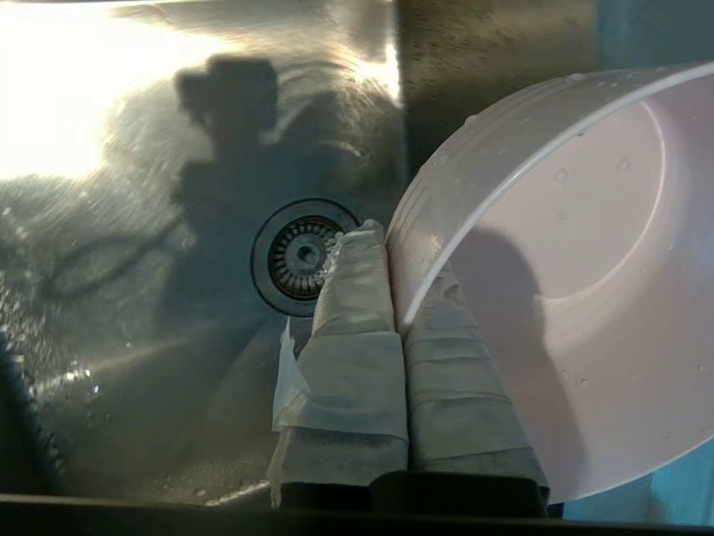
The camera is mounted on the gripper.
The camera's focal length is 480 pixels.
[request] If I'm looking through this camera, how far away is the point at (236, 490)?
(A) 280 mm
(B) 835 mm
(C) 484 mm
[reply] C
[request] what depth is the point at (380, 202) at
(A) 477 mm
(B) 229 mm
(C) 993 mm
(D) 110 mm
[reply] A
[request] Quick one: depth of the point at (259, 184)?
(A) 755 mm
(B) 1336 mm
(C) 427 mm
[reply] C
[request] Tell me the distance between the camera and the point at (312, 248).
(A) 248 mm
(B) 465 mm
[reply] B
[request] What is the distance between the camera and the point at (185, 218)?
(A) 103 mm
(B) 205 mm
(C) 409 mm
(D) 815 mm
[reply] C
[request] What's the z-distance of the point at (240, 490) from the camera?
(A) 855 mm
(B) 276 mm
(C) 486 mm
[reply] C
